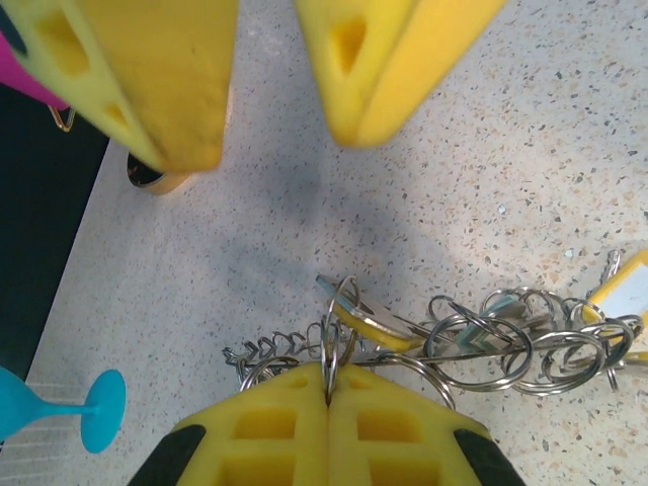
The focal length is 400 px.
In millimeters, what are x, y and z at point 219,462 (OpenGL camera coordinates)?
(-15, -32, -57)

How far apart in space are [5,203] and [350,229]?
0.496 meters

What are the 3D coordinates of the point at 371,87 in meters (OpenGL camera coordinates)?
(0.006, 0.019, -0.049)

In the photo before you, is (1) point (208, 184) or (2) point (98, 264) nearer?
(1) point (208, 184)

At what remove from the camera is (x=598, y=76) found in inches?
8.30

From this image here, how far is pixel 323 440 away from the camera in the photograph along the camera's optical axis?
6.1cm

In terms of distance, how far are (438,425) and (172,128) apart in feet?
0.237

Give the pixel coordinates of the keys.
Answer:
(370, 326)

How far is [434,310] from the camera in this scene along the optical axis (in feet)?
0.729

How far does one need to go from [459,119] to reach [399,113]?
0.719 ft

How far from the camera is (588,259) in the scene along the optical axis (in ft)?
0.611

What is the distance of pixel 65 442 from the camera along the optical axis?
401mm

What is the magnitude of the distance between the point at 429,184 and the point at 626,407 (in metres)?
0.150

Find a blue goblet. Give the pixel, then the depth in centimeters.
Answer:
(94, 410), 37.3 centimeters

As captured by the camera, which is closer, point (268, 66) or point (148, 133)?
point (148, 133)

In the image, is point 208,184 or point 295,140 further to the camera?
point 208,184

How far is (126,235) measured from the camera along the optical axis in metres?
0.474

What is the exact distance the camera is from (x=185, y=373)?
32.8 centimetres

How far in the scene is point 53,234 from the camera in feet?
1.804
